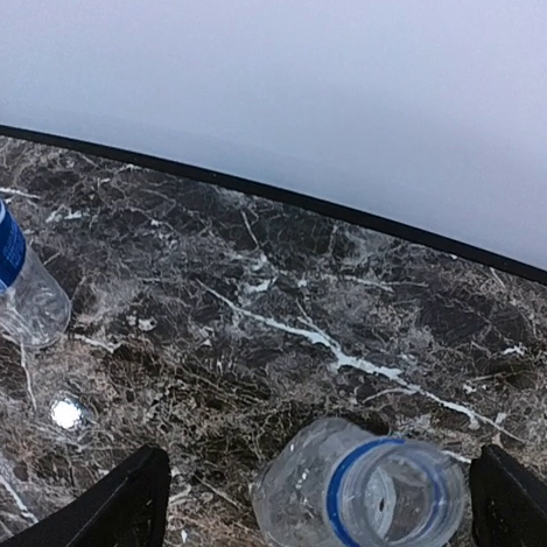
Q: lateral offset of the bottle at 2,278 from the end effector's fingertips. In cm, please. A rough figure will do. Answer: Left 21 centimeters.
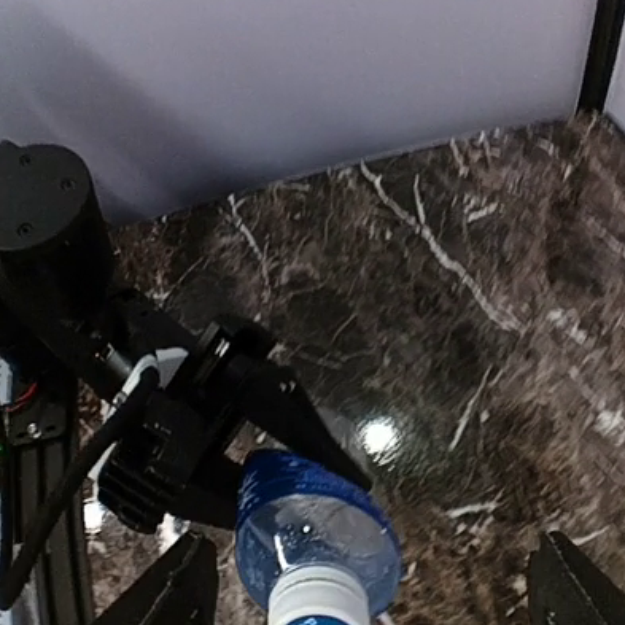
Q: lateral offset of the bottle at 318,554 from the end effector's fingertips. In cm, please. A rough figure will do. Answer: Left 2 centimeters.
